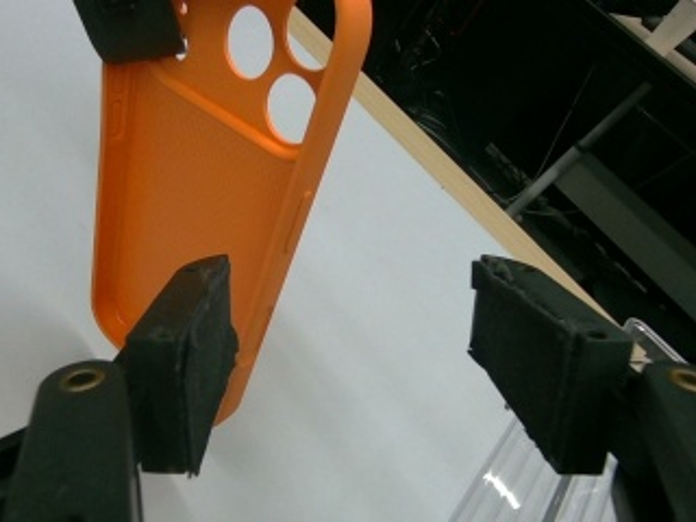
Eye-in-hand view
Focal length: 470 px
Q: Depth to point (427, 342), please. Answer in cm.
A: Looks like 30.9 cm.
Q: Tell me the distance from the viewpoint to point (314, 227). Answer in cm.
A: It's 32.3 cm away.
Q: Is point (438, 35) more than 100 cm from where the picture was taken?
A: Yes.
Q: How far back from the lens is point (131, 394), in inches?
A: 2.5 in from the camera.
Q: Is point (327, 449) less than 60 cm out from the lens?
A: Yes.
